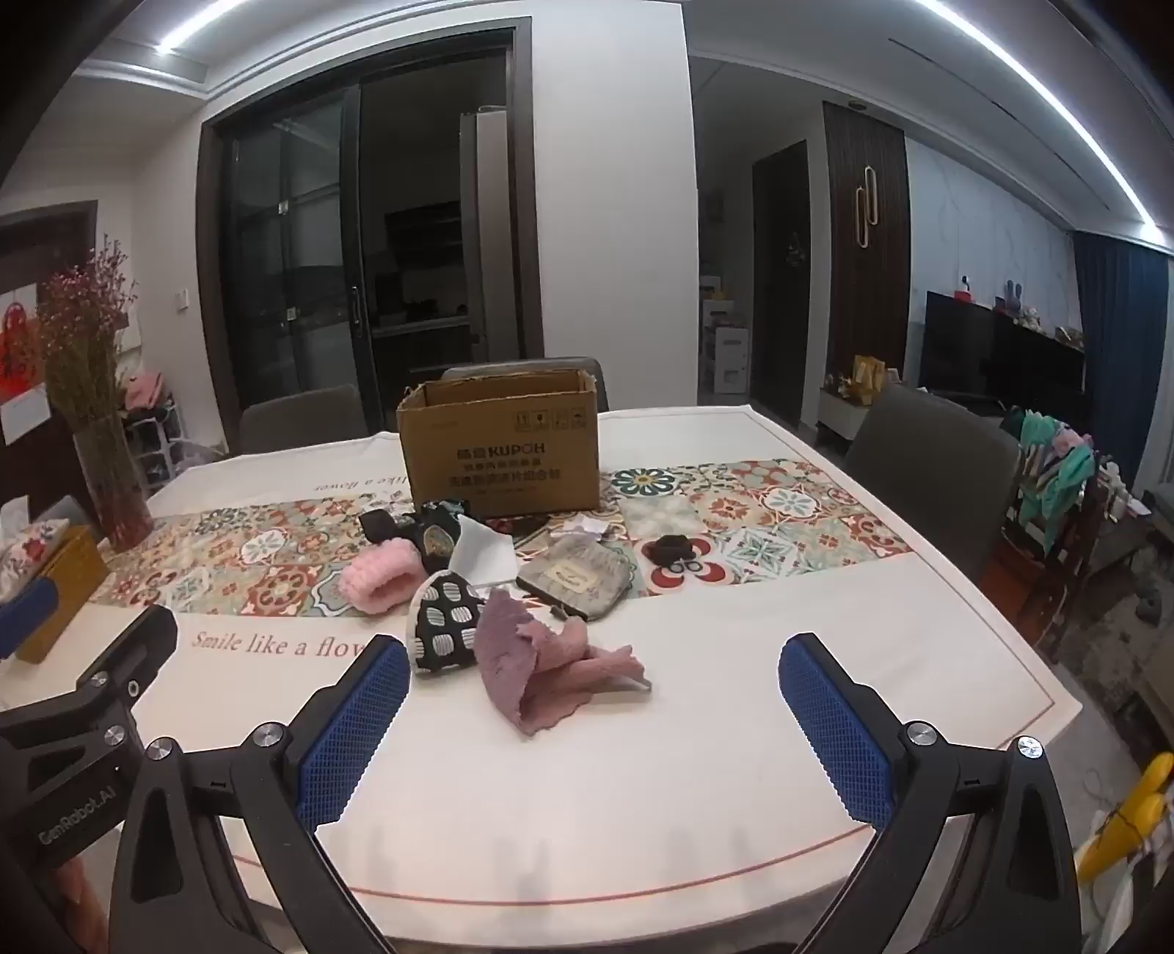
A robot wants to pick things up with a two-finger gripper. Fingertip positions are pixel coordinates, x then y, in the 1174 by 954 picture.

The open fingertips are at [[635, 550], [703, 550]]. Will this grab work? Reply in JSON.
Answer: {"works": true}

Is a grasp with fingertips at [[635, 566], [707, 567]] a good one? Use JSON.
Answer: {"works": false, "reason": "slips"}

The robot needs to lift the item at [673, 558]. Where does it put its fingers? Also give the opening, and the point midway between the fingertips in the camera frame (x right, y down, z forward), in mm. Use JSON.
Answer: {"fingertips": [[655, 535], [685, 575]], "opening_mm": 78, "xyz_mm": [79, 51, 470]}

